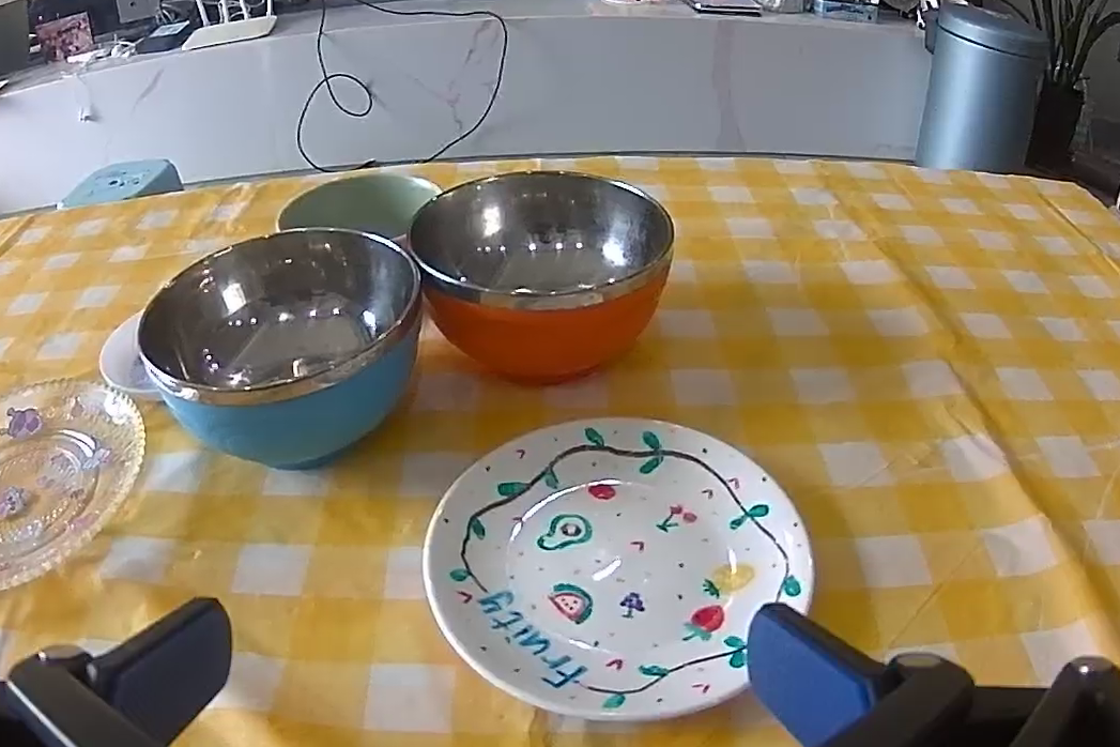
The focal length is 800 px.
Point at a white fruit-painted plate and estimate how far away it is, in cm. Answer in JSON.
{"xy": [617, 568], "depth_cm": 30.1}
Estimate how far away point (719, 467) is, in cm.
33.1
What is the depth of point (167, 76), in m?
1.50
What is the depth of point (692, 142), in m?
1.61
